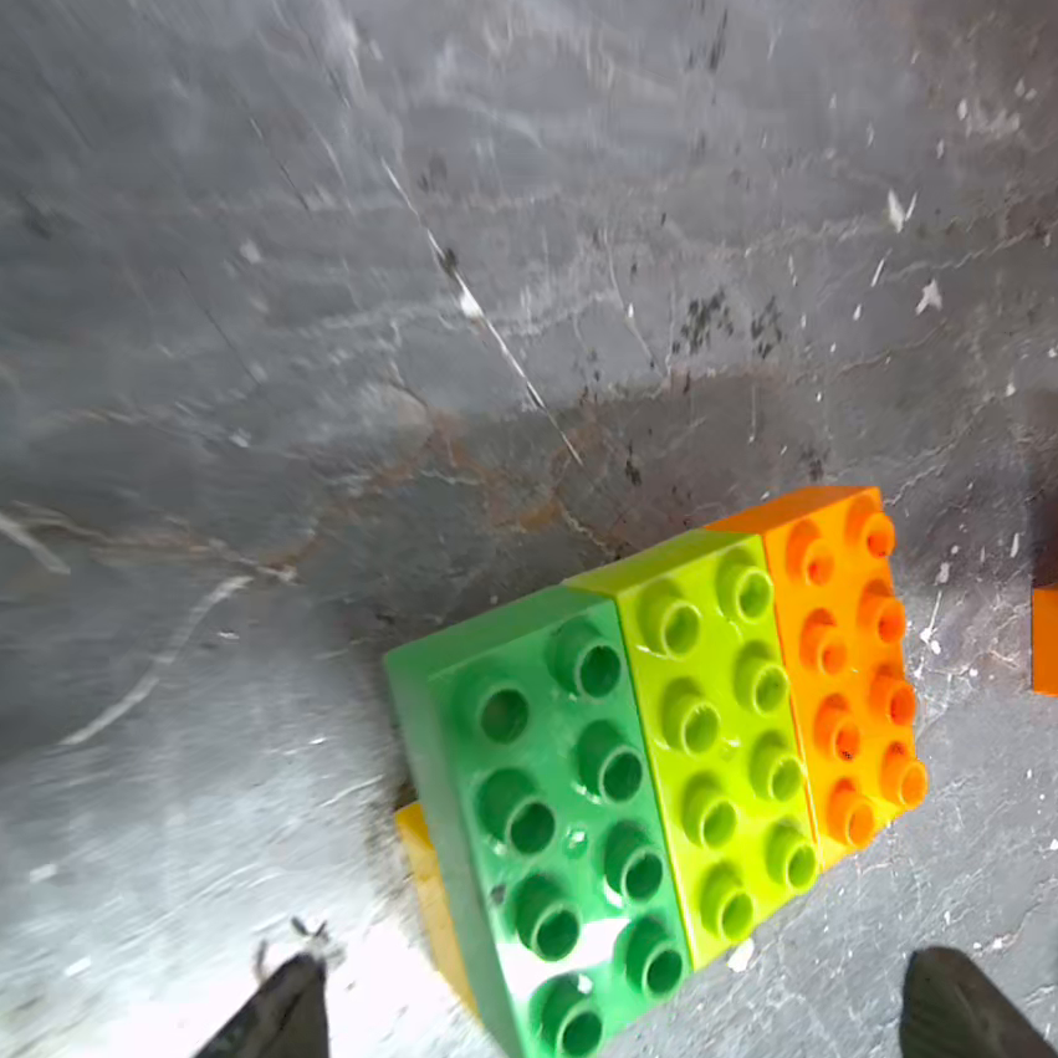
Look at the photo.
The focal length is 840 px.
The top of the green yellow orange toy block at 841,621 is 44 millimetres above the table.
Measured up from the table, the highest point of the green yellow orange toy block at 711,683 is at 44 millimetres.
